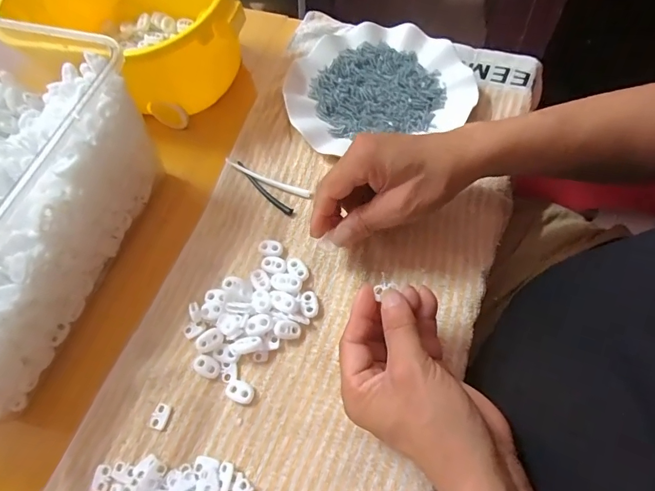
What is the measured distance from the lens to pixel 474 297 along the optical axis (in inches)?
13.21

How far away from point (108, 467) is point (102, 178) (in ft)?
0.733

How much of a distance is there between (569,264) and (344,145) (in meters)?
0.226

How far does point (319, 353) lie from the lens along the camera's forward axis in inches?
13.01

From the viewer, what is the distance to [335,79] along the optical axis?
0.433 metres

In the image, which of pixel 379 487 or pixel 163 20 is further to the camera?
pixel 163 20

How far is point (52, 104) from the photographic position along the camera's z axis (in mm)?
341

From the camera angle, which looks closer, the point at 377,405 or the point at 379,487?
the point at 377,405

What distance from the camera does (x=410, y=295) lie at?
0.959 ft

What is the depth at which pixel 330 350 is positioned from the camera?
1.084 ft

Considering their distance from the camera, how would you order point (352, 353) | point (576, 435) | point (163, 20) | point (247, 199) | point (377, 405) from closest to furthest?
point (377, 405), point (352, 353), point (576, 435), point (247, 199), point (163, 20)

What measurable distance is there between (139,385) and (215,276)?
0.106 metres

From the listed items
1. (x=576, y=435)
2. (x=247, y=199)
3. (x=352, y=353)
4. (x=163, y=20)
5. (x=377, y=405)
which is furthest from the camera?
(x=163, y=20)

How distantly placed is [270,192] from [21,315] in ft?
0.718

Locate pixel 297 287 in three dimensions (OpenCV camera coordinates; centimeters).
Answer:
(-2.5, 3.5, 34.4)

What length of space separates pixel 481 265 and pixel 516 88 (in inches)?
8.22

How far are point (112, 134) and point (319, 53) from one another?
0.237m

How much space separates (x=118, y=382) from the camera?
13.16 inches

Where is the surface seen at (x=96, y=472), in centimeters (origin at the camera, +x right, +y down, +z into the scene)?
(-17.2, 17.0, 30.7)

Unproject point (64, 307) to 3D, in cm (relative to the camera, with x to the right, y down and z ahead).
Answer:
(-21.4, 5.1, 33.3)

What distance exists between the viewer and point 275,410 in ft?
1.033

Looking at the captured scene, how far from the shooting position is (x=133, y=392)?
0.330 metres

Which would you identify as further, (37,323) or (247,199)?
(247,199)
